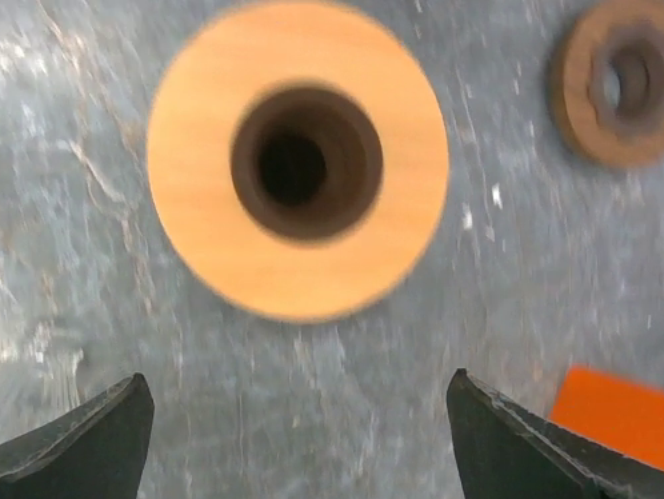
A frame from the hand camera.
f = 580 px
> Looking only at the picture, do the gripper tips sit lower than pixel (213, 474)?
Nope.
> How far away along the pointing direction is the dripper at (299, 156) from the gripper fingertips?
The dripper at (299, 156): 13.0 centimetres.
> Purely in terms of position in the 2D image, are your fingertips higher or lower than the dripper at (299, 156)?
The fingertips are lower in the 2D image.
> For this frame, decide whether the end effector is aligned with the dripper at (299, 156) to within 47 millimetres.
yep
